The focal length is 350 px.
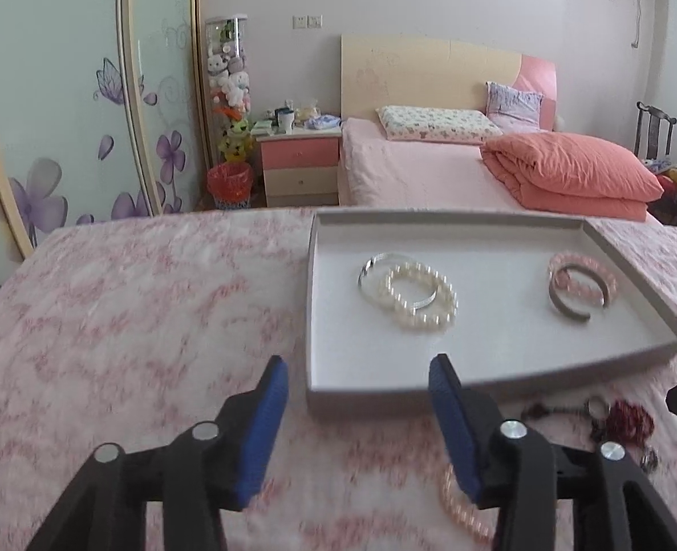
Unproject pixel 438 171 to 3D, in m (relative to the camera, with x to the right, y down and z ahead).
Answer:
(0.412, -0.435, 1.377)

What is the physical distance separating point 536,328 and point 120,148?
4.858 feet

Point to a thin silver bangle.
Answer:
(374, 272)

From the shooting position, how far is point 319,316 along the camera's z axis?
0.274 meters

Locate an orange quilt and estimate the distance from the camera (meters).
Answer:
(572, 175), 1.001 meters

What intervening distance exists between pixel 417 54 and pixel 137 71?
156.8 centimetres

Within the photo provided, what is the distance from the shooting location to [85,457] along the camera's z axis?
163mm

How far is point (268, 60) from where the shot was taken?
1.837 metres

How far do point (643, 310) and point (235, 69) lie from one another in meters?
2.087

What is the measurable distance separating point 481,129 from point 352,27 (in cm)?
99.9

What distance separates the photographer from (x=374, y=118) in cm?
201.0

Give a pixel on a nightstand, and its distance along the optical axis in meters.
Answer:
(299, 163), 1.905 meters

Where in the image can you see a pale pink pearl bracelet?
(461, 511)

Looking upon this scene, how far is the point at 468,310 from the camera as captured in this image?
0.277 m

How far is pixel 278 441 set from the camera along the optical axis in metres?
0.191

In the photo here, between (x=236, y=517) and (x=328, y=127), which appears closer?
(x=236, y=517)

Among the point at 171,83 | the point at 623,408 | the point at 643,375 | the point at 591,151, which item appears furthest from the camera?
the point at 171,83

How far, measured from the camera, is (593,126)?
6.798 feet

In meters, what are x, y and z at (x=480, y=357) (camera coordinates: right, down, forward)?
(0.104, 0.060, 0.238)

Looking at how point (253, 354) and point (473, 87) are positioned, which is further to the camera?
point (473, 87)

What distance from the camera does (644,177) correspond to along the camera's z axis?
38.16 inches

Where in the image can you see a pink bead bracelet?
(580, 290)

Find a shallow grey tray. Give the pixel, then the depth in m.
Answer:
(513, 345), 0.244 m
